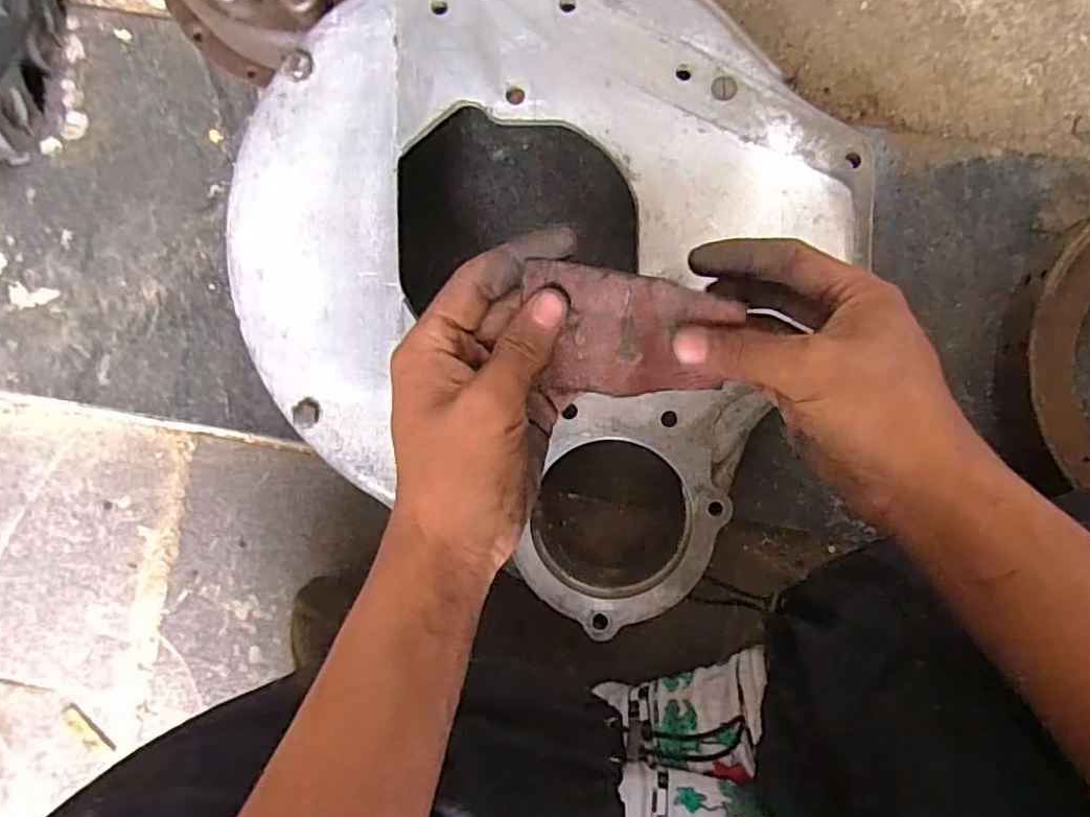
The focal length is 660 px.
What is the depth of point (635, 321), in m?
0.292
